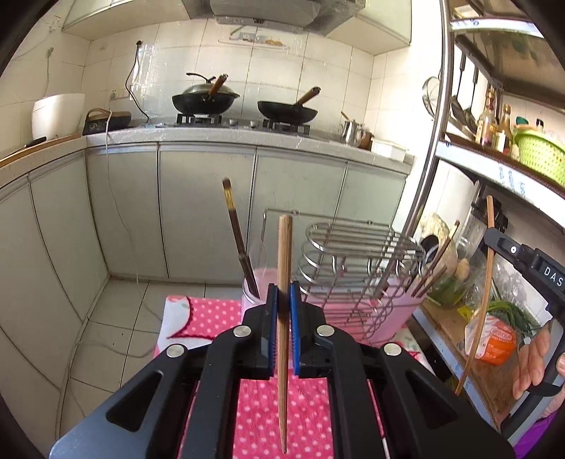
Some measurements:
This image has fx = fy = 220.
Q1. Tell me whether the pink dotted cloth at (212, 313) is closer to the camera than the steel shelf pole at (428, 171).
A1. Yes

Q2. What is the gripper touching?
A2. The black gripper in the foreground appears to be holding a thin, light wooden stick upright.

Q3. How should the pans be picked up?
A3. Grip each pan by its handle and keep it level, taking care in case it is hot.

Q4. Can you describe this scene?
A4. This is a kitchen with pale cabinets, white wall tiles and dark pans on a stove along the back counter. In front are a pink dotted cloth and a pink container with a metal rack, with black gripper parts and a thin wooden stick in the foreground. On the right, a metal shelf holds bottles and a green basket.

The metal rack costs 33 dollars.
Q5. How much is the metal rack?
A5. The metal rack costs 33 dollars.

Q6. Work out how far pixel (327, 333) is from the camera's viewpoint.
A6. Approx. 79 millimeters

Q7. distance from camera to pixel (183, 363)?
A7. Approx. 62 millimeters

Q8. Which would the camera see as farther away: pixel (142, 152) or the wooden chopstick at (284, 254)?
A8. Pixel (142, 152)

